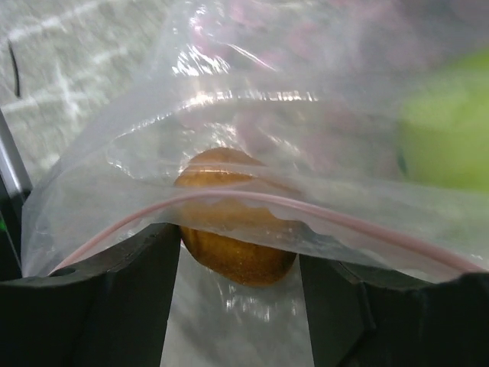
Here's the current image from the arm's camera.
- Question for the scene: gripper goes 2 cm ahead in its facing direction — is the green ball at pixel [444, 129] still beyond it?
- yep
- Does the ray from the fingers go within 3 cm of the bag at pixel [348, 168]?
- nope
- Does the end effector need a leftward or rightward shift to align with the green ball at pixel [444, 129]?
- right
